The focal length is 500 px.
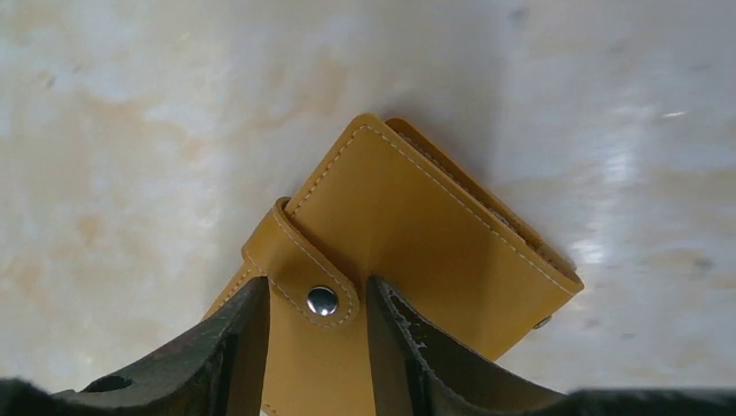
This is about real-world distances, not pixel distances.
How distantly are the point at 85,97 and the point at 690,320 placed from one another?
208mm

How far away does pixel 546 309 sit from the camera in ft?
0.460

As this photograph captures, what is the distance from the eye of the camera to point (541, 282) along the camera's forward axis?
13.8 cm

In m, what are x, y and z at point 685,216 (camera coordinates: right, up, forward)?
(0.085, -0.002, 0.138)

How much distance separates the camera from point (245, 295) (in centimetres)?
12.1

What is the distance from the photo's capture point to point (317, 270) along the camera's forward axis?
145 mm

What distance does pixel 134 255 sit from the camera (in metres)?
0.187

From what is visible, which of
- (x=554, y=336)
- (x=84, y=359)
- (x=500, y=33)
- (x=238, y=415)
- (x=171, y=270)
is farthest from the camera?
(x=84, y=359)

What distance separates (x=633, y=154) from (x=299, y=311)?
0.104m

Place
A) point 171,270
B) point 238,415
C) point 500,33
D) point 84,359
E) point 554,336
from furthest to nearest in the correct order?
point 84,359
point 171,270
point 554,336
point 500,33
point 238,415

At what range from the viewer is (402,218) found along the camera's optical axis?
0.139 meters

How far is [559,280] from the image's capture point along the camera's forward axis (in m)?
0.137

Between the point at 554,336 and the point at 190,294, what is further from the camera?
the point at 190,294

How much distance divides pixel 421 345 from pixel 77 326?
18.0 cm

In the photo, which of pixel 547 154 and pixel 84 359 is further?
pixel 84 359

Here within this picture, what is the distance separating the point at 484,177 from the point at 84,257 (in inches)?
6.27

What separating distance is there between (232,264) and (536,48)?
12.0 cm

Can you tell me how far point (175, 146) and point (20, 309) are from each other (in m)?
0.121

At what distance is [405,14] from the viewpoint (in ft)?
0.458

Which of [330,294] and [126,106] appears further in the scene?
[126,106]

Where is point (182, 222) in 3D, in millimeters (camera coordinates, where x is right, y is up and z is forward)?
(-68, -5, 177)

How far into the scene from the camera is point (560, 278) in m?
0.137

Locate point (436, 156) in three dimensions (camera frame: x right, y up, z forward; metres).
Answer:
(0.020, 0.015, 0.146)
